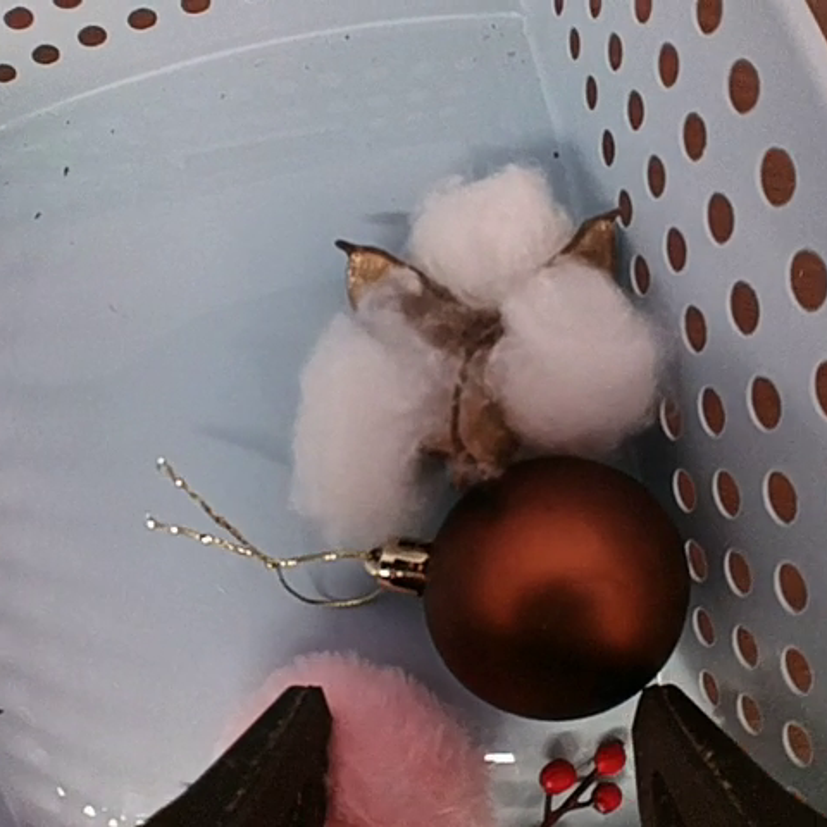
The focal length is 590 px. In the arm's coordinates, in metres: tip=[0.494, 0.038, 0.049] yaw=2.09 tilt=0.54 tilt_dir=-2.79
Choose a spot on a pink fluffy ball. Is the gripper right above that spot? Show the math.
Pink fluffy ball: at (407, 767)
Going straight down, the gripper lands at: (479, 716)
Error right in the picture ≈ -0.013 m
Error up in the picture ≈ -0.009 m
Picture right, in the arm's axes = (cos(yaw), sin(yaw)) = (cos(2.09), sin(2.09)) = (-0.496, 0.868)
Picture up, in the arm's axes = (-sin(yaw), cos(yaw)) = (-0.868, -0.496)
Move = error right × picture right + error up × picture up = -0.013 × (-0.496, 0.868) + (-0.009) × (-0.868, -0.496) = (0.014, -0.007) m
New position = tip + move = (0.494, 0.038) + (0.014, -0.007) = (0.508, 0.031) m
Distance to move = √(0.014² + (-0.007)²) = 0.016 m
Lined up (within 0.02 m)? 0.016 < 0.02, so yes
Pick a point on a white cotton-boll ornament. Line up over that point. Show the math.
White cotton-boll ornament: at (576, 362)
Going straight down, the gripper lands at: (479, 716)
Error right in the picture ≈ 0.016 m
Error up in the picture ≈ 0.062 m
Picture right, in the arm's axes = (cos(yaw), sin(yaw)) = (cos(2.09), sin(2.09)) = (-0.496, 0.868)
Picture up, in the arm's axes = (-sin(yaw), cos(yaw)) = (-0.868, -0.496)
Move = error right × picture right + error up × picture up = 0.016 × (-0.496, 0.868) + 0.062 × (-0.868, -0.496) = (-0.062, -0.017) m
New position = tip + move = (0.494, 0.038) + (-0.062, -0.017) = (0.432, 0.021) m
Distance to move = √((-0.062)² + (-0.017)²) = 0.064 m
Lined up already (within 0.02 m)? 0.064 ≥ 0.02, so no
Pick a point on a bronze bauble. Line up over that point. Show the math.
Bronze bauble: at (557, 586)
Going straight down, the gripper lands at: (479, 716)
Error right in the picture ≈ 0.011 m
Error up in the picture ≈ 0.026 m
Picture right, in the arm's axes = (cos(yaw), sin(yaw)) = (cos(2.09), sin(2.09)) = (-0.496, 0.868)
Picture up, in the arm's axes = (-sin(yaw), cos(yaw)) = (-0.868, -0.496)
Move = error right × picture right + error up × picture up = 0.011 × (-0.496, 0.868) + 0.026 × (-0.868, -0.496) = (-0.028, -0.003) m
New position = tip + move = (0.494, 0.038) + (-0.028, -0.003) = (0.466, 0.035) m
Distance to move = √((-0.028)² + (-0.003)²) = 0.028 m
Lined up already (within 0.02 m)? 0.028 ≥ 0.02, so no
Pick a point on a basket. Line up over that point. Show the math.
Basket: at (140, 171)
Going straight down, the gripper lands at: (479, 716)
Error right in the picture ≈ -0.083 m
Error up in the picture ≈ 0.120 m
Picture right, in the arm's axes = (cos(yaw), sin(yaw)) = (cos(2.09), sin(2.09)) = (-0.496, 0.868)
Picture up, in the arm's axes = (-sin(yaw), cos(yaw)) = (-0.868, -0.496)
Move = error right × picture right + error up × picture up = -0.083 × (-0.496, 0.868) + 0.120 × (-0.868, -0.496) = (-0.063, -0.132) m
New position = tip + move = (0.494, 0.038) + (-0.063, -0.132) = (0.431, -0.094) m
Distance to move = √((-0.063)² + (-0.132)²) = 0.146 m
Lined up already (within 0.02 m)? 0.146 ≥ 0.02, so no
